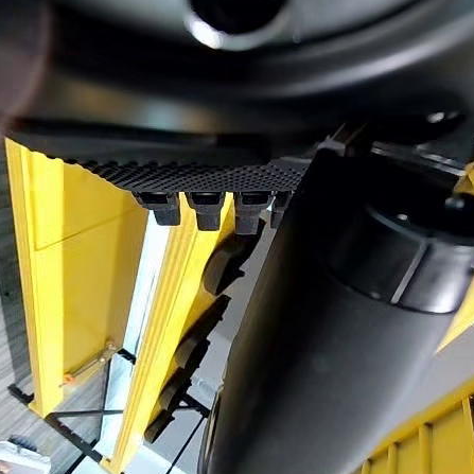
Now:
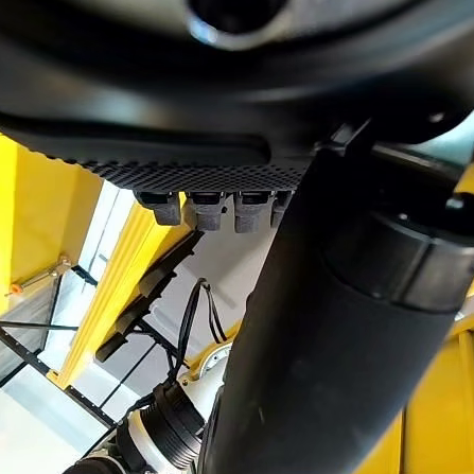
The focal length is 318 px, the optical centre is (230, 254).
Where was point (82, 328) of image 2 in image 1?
[126, 408]
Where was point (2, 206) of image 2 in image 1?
[52, 302]
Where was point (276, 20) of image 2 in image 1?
on the gripper
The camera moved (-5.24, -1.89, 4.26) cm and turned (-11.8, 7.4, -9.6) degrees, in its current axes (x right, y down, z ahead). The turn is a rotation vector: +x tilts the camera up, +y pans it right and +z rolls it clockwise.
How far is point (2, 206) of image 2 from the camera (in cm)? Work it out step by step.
In image 1: (52, 302)
Lens distortion: small
Without the rotation = (52, 302) rotated by (11.8, -7.4, 9.6) degrees = (-7, 201)
Shift in x = -7 − 2 = -9 px, too small to triangulate
Depth by eye ≈ 79.6 cm
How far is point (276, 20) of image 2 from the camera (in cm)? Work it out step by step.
In image 1: it moves with the camera, so can't triangulate
Depth by eye ≈ 3.8 cm
